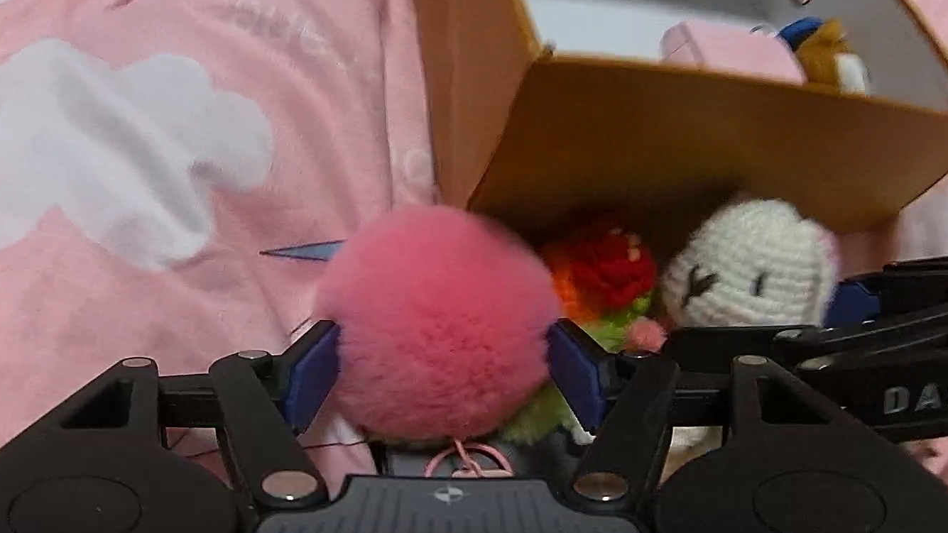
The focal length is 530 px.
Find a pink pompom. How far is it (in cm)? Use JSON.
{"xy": [442, 306], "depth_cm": 14.4}
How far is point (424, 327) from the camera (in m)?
0.14
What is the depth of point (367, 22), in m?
0.24
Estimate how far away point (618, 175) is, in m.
0.17
